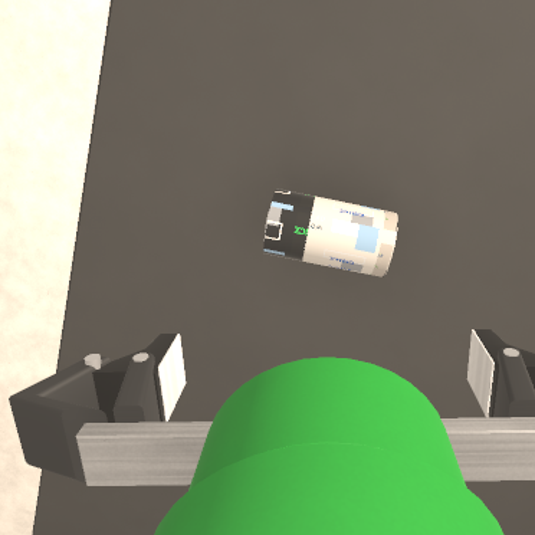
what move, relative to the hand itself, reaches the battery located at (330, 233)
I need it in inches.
Right by 0.1 in, then up by 1.1 in, then forward by 2.5 in
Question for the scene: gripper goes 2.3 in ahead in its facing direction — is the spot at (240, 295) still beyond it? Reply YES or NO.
YES
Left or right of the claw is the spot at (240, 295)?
Left
